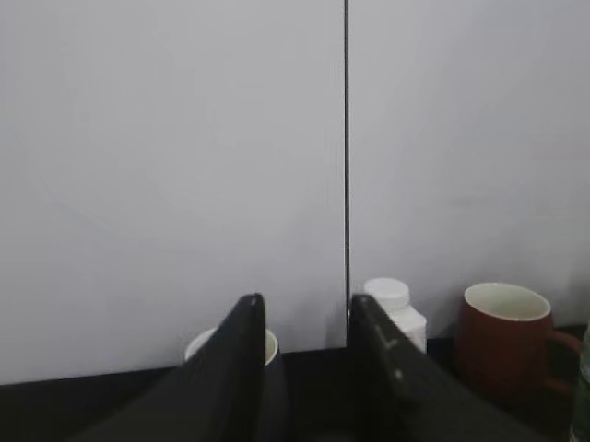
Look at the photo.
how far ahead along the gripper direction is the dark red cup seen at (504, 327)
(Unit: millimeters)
257 millimetres
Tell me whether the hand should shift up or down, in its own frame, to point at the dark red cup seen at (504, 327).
down
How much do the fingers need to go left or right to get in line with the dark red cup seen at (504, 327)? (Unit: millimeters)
right 190 millimetres
